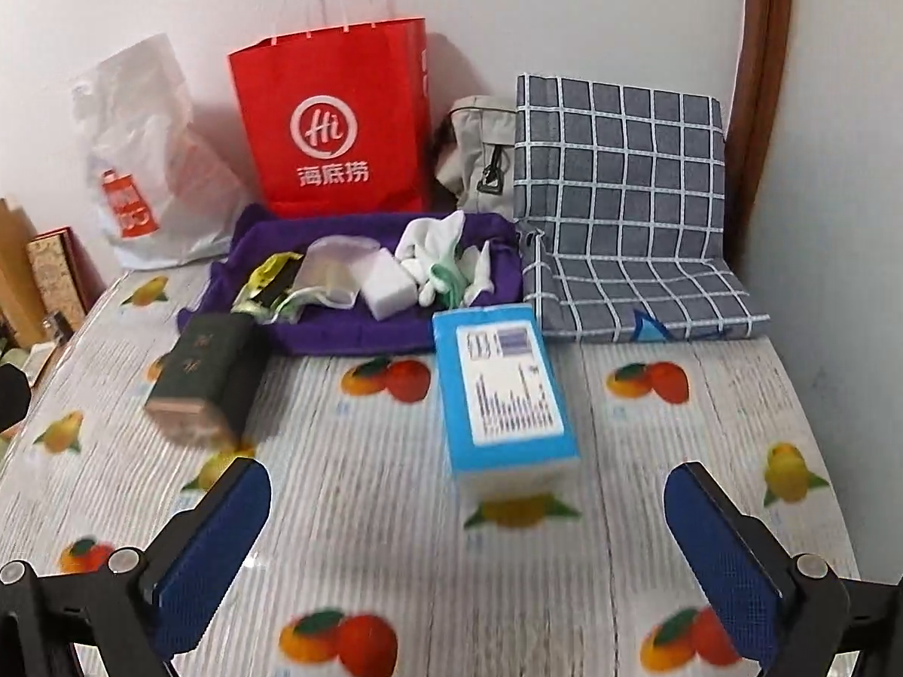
Q1. Would the grey checked cloth at pixel <619, 172> fit inside a box that only just holds the white sponge block at pixel <385, 285>?
A1. no

Q2. If a sorter got both items wrong, which would it have put in the 'small' bin: the white sponge block at pixel <385, 285> or the grey checked cloth at pixel <619, 172>?
A2. the grey checked cloth

Q3. From the middle of the image, which direction, left or right, should a sideways sweep go so that it meets the grey checked cloth at pixel <619, 172> on its way to the border?
A3. right

